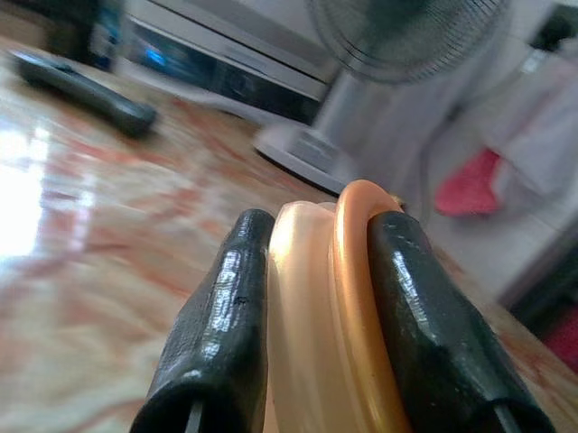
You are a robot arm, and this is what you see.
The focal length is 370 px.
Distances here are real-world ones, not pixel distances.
Straight-line distance, pixel (339, 50) to pixel (20, 190): 58 centimetres.
By my estimate, pixel (141, 372) is 24 centimetres from the camera.
Pixel (406, 314) appears at a camera distance of 6 centimetres.
The distance separating pixel (354, 53) and pixel (406, 314) is roughly 70 centimetres.
Pixel (20, 190) appears at a camera distance of 32 centimetres.
Measured point to point, pixel (152, 175) and pixel (154, 236) are 12 centimetres apart.
The depth of pixel (354, 53) is 68 centimetres.
